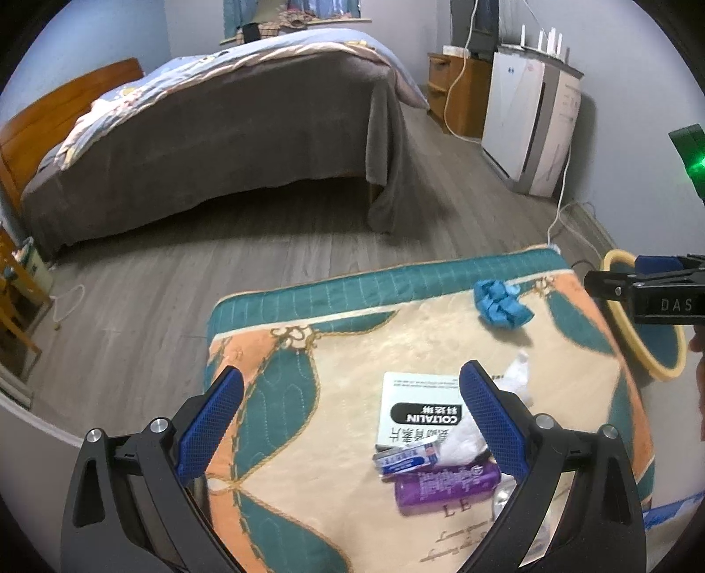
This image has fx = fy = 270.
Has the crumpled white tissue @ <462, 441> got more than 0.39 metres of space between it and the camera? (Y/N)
N.
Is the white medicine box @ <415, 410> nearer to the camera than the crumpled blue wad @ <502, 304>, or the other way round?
The white medicine box.
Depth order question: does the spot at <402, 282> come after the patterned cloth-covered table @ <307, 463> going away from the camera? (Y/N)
Y.
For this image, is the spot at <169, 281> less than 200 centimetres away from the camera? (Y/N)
Y.
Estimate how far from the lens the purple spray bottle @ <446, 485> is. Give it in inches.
6.5 inches.
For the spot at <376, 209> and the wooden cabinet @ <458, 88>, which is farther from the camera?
The wooden cabinet @ <458, 88>.
